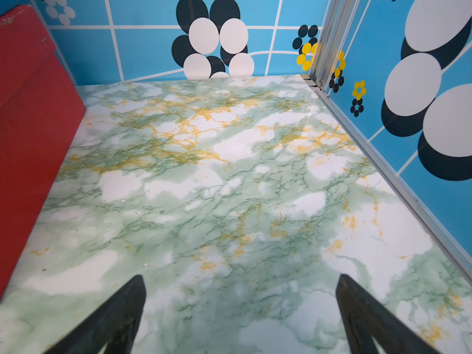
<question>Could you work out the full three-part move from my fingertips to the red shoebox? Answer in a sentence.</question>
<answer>That's 19.2 cm to the left, 5.8 cm up and 11.0 cm forward.</answer>
